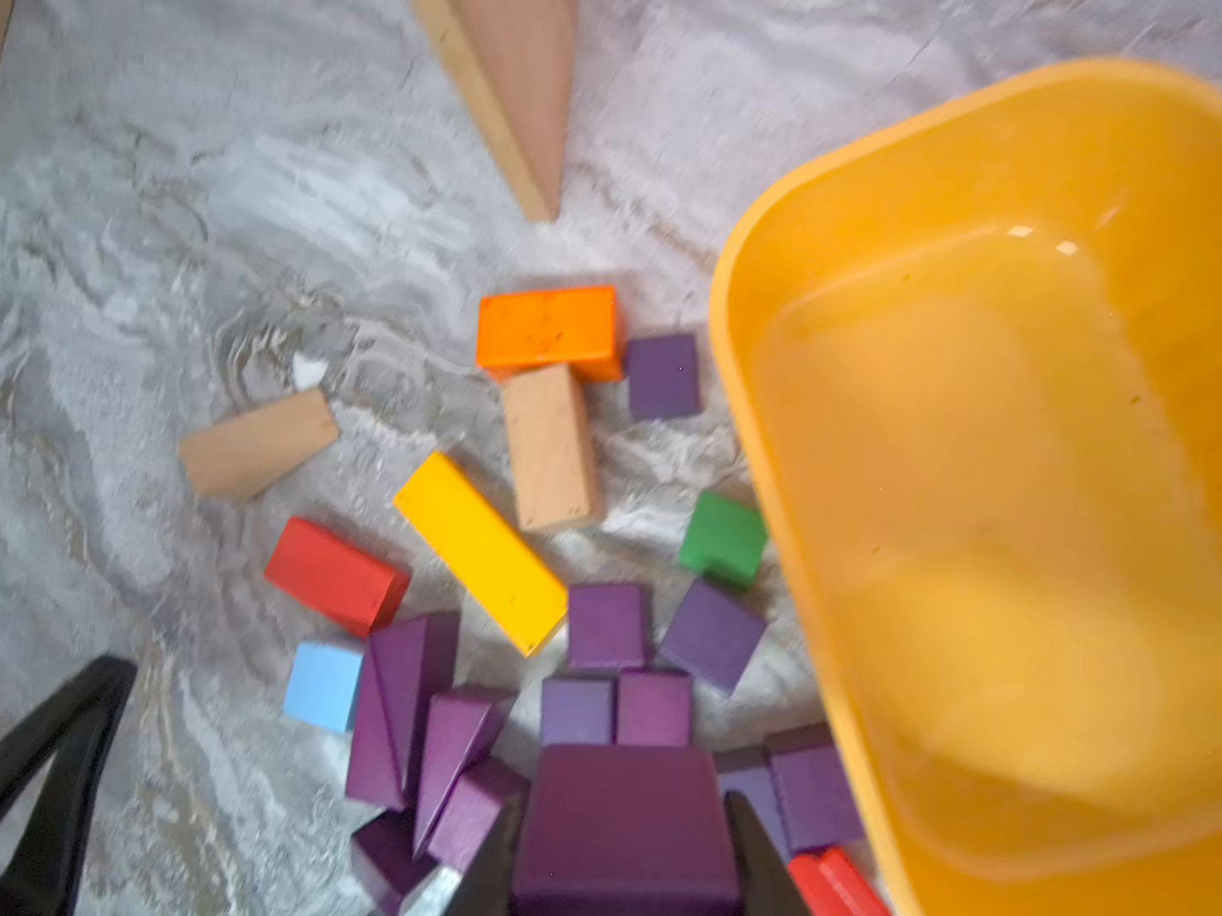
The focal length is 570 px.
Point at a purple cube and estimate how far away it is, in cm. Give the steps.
Location: (714, 632)
Opposite edges: (674, 615), (751, 656)
Apparent size = sqrt((751 - 674)^2 + (656 - 615)^2) = 87 px
Real size ≈ 3.0 cm
Distance = focal length * real size / apparent size = 570 * 3.0 / 87 = 19.7 cm
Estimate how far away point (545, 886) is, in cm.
7.0
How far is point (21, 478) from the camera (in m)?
0.32
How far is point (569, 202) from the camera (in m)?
0.28
